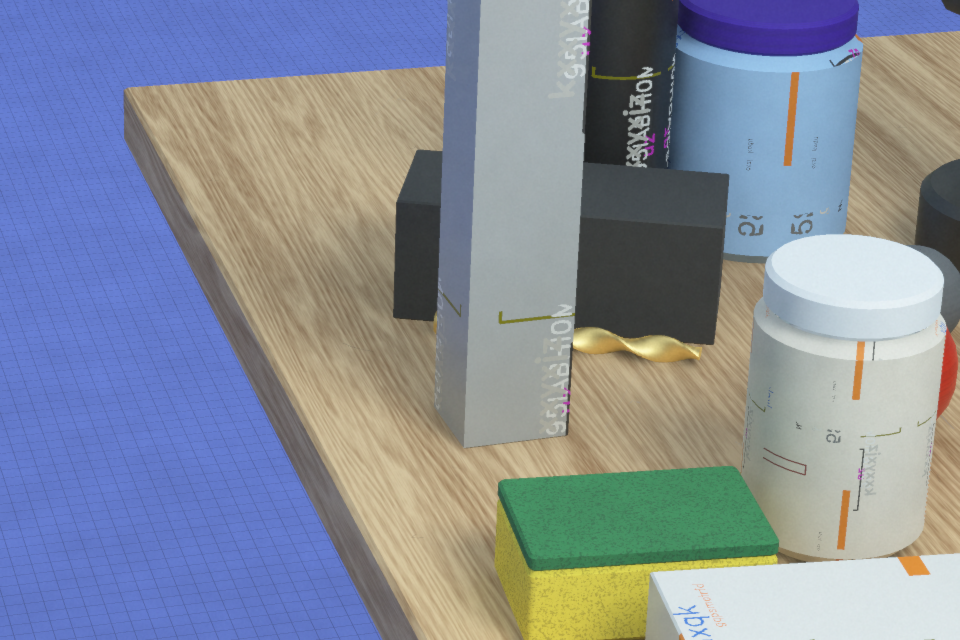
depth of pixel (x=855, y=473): 1008 mm
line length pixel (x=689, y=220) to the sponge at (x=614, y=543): 242 mm
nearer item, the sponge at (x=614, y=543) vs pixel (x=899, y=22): the sponge at (x=614, y=543)
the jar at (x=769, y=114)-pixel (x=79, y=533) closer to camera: the jar at (x=769, y=114)
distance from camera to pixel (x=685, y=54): 1247 mm
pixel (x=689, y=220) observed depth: 1176 mm
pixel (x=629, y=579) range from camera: 967 mm
